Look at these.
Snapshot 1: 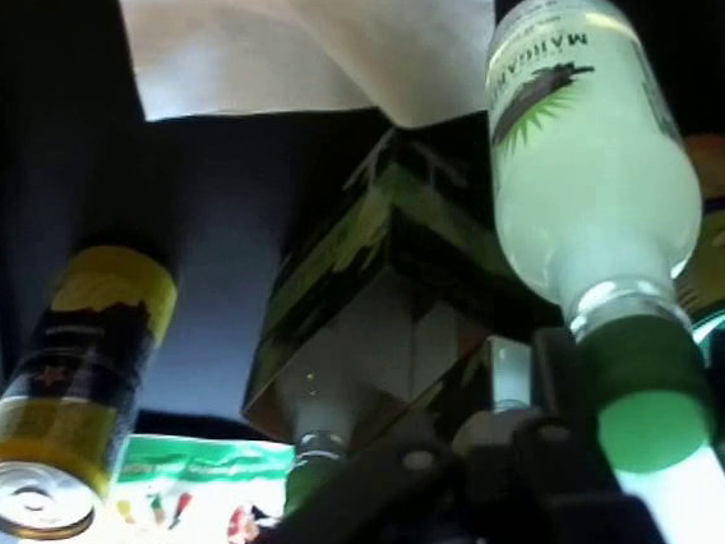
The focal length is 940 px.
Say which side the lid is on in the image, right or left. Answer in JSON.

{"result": "right"}

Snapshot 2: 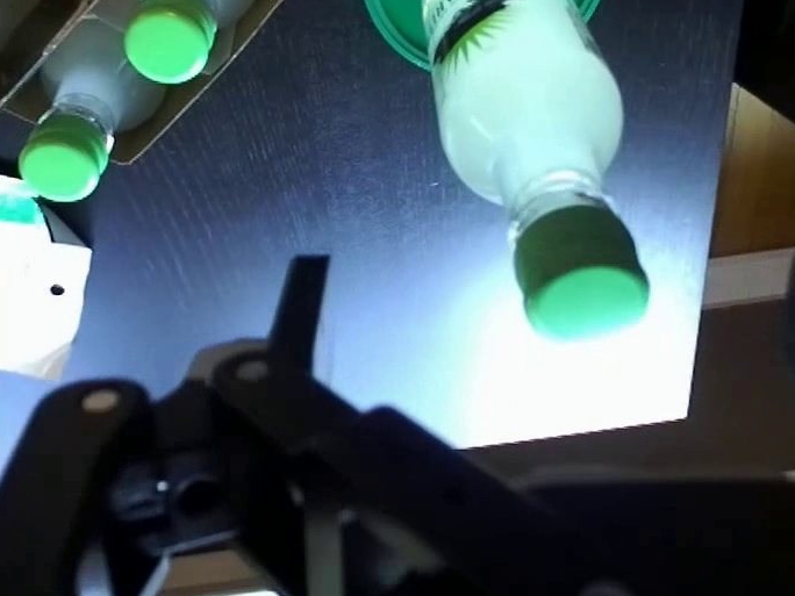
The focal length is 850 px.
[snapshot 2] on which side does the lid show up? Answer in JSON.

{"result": "right"}

